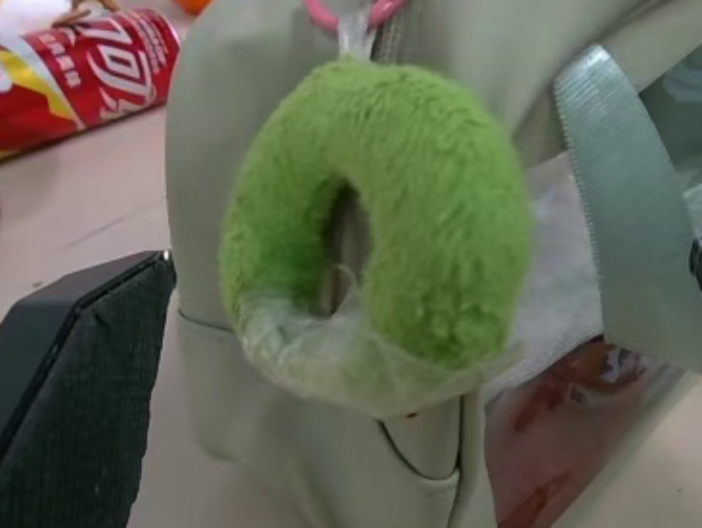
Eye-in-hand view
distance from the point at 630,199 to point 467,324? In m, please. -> 0.070
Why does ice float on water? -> Ice floats because it is less dense than liquid water.
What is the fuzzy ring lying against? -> A pale grey-green bag
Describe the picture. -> A fuzzy green ring-shaped charm, partly covered in clear plastic, hangs against a pale grey-green bag, with a red drink can lying on its side nearby and a dark gripper finger at the left.
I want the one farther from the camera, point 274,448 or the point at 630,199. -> point 274,448
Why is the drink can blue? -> It isn't blue; the can is mostly red.
